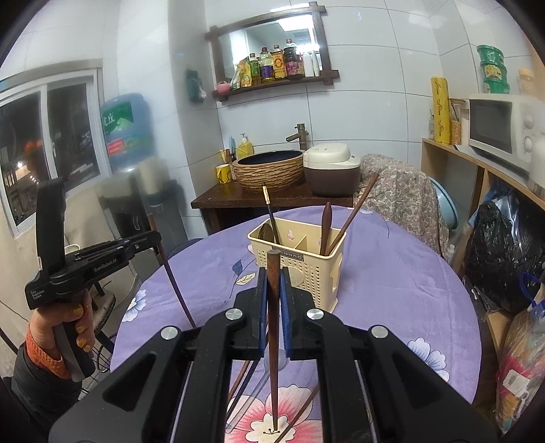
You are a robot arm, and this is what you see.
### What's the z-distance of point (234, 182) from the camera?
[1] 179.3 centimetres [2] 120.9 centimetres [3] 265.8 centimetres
[2]

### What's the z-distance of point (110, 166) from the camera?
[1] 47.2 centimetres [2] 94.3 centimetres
[2]

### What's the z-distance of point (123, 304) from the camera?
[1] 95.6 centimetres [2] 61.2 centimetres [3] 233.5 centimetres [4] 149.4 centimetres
[1]

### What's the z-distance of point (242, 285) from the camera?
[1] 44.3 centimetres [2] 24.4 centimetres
[1]

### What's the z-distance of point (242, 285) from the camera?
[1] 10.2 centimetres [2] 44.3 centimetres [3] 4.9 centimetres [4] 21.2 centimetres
[2]

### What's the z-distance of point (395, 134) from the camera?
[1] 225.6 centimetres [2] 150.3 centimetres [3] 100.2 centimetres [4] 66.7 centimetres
[3]

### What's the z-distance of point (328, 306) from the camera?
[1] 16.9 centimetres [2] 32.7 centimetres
[2]

